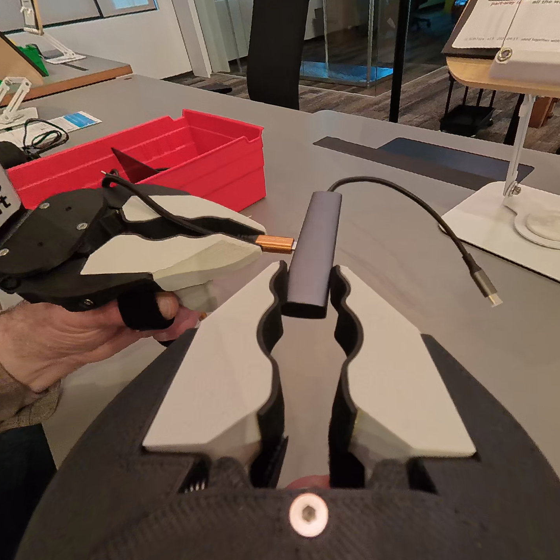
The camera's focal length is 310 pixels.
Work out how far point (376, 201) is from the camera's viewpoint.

approx. 471 mm

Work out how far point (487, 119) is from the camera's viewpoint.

approx. 2128 mm

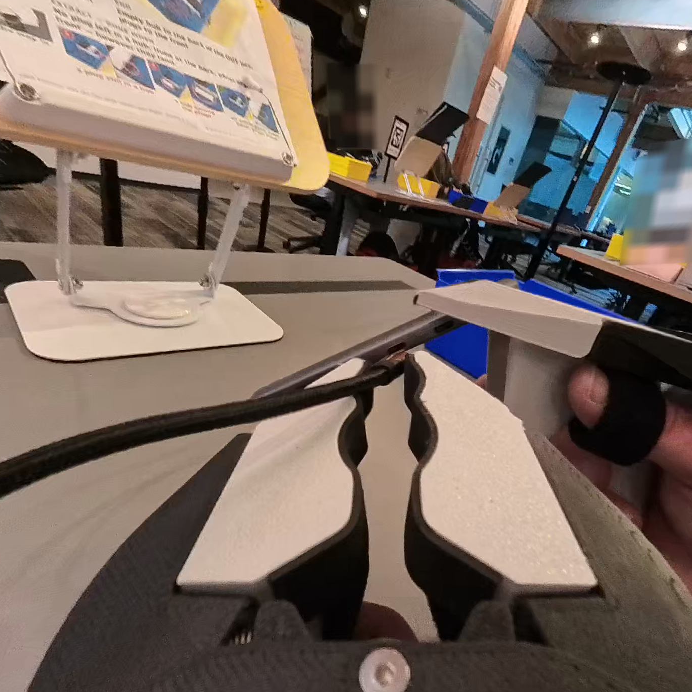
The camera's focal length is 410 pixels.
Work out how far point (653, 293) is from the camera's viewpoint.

approx. 1483 mm

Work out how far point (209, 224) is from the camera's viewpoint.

approx. 3850 mm

